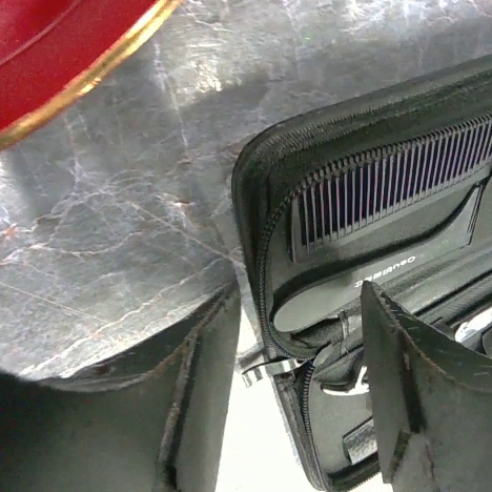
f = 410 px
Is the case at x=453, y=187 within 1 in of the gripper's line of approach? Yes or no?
no
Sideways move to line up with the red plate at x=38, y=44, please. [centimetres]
left by 5.6 cm
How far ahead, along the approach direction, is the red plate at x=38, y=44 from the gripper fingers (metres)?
0.009 m
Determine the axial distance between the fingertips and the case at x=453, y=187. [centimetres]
3.1 cm
